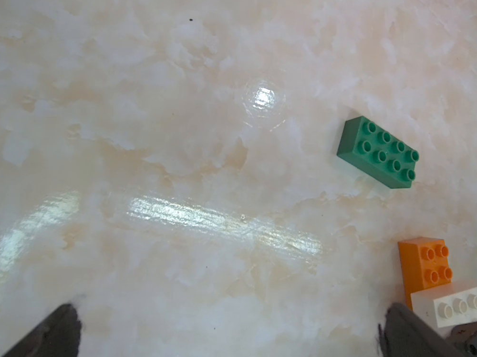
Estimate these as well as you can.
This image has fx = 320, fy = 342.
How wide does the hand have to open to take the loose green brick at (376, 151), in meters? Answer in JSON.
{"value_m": 0.036}
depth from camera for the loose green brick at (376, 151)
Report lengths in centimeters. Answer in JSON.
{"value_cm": 25.5}
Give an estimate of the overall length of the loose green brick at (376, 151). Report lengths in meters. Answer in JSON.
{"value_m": 0.068}
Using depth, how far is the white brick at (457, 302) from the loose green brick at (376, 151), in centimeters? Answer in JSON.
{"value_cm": 11.8}
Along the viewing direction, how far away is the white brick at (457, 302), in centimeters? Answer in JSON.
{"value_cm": 23.8}
